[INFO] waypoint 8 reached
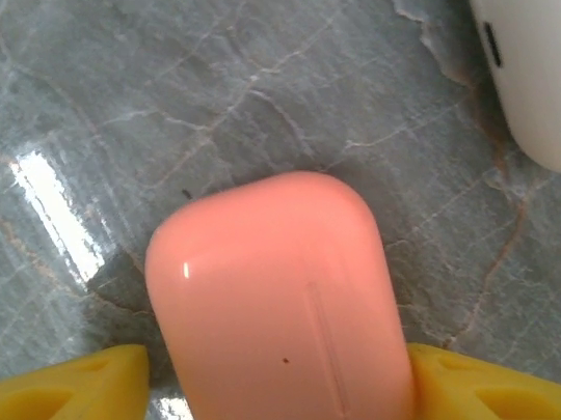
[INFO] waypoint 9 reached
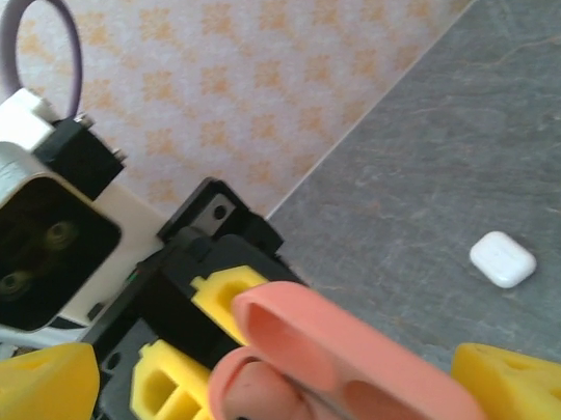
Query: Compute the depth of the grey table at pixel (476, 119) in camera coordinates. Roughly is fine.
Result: 22 inches
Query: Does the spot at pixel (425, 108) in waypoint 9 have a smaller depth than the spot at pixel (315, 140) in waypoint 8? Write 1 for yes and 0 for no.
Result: 0
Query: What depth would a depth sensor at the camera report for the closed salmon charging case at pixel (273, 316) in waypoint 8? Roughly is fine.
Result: 3 inches
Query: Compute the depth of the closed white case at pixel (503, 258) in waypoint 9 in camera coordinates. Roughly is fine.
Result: 16 inches
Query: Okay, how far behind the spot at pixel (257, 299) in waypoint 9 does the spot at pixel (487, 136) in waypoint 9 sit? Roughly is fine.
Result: 17 inches
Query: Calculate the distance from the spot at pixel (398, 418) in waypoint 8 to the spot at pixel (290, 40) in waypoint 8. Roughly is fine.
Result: 3 inches
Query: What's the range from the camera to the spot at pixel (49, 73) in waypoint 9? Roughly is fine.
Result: 23 inches
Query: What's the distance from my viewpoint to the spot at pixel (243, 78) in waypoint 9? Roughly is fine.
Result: 28 inches
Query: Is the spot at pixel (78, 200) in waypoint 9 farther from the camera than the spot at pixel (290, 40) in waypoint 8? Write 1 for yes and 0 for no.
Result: 1
